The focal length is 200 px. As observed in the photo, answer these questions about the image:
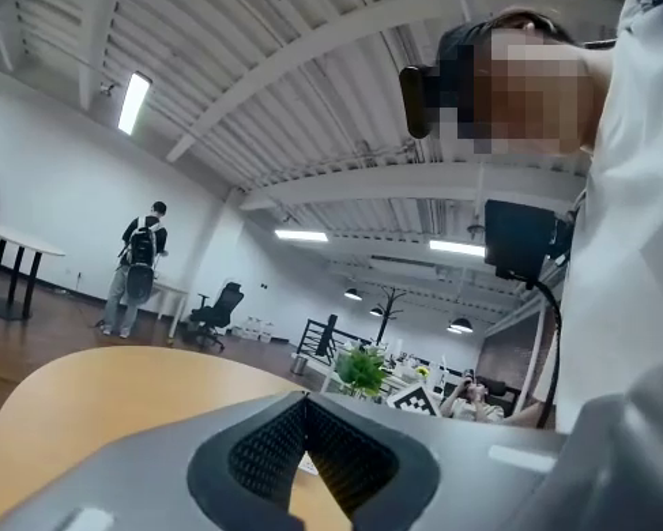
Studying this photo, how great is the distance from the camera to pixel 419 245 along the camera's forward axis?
401.3 centimetres

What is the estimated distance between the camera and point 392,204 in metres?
3.30

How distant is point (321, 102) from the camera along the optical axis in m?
1.92

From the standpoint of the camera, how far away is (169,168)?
9.770 ft

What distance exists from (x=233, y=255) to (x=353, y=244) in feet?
9.20

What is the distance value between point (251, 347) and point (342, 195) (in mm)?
3519

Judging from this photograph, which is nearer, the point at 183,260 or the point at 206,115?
the point at 206,115

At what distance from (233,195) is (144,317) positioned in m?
3.04

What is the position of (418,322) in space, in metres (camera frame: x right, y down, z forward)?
(2.366, 1.466, 5.270)

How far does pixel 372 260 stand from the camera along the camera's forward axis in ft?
16.15

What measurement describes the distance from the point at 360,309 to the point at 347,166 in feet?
11.72

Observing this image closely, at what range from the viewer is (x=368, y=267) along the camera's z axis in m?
5.40

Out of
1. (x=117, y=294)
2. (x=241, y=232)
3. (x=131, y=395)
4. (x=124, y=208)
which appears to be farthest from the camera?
(x=241, y=232)

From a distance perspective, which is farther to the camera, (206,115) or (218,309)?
(218,309)

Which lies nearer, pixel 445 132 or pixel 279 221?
pixel 445 132

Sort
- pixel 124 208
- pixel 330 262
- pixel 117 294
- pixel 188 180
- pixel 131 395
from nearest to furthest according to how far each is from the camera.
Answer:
pixel 131 395
pixel 117 294
pixel 124 208
pixel 188 180
pixel 330 262

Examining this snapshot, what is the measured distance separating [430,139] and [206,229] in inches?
161.57

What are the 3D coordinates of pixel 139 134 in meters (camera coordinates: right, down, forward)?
(-3.200, -2.457, 2.390)

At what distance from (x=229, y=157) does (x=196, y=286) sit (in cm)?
252.7

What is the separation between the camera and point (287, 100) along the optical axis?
1953 millimetres

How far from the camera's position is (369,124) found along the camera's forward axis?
2.07m

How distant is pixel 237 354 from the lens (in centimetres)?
319.4

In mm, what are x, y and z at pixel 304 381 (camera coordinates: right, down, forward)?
(-438, 2043, 3228)
